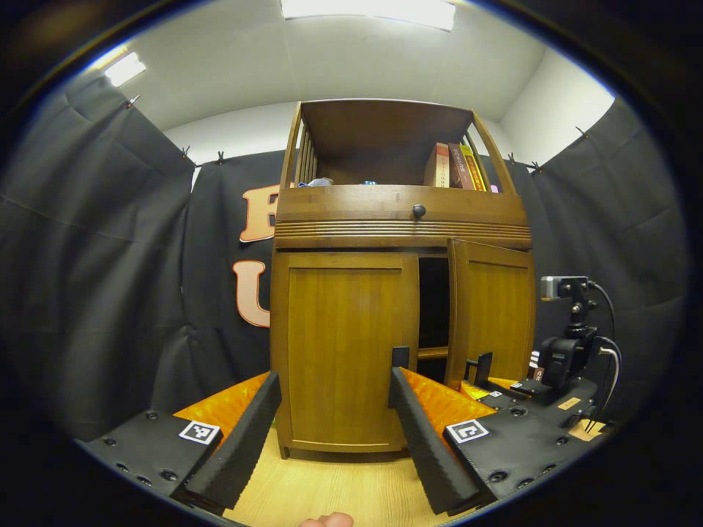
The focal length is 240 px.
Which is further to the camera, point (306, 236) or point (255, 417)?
point (306, 236)

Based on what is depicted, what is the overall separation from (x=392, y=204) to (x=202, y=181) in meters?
1.090

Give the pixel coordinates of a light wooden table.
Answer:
(335,491)

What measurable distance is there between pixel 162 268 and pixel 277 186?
2.190ft

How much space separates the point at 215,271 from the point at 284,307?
0.735 meters

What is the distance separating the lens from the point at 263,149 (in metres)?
1.105

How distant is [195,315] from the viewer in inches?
32.77

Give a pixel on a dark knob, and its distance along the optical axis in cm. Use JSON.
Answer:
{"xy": [419, 212], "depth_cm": 42.9}

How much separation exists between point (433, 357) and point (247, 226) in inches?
36.56

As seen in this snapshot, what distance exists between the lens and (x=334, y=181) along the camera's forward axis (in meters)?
0.882

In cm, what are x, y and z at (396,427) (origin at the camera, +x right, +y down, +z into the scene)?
(10.1, 37.3, 35.9)

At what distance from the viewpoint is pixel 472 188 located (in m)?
0.591

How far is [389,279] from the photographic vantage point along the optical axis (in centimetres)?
41.9

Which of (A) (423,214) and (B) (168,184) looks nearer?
(A) (423,214)

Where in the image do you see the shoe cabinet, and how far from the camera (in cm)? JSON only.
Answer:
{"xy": [400, 293], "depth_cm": 41.3}

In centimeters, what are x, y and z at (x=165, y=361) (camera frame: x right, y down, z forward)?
(-72.2, 43.8, 62.4)

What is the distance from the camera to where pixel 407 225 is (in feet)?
1.432

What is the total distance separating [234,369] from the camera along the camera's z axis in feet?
2.939

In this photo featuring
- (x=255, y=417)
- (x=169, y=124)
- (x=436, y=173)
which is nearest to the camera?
(x=255, y=417)

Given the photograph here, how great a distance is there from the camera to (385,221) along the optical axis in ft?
1.441
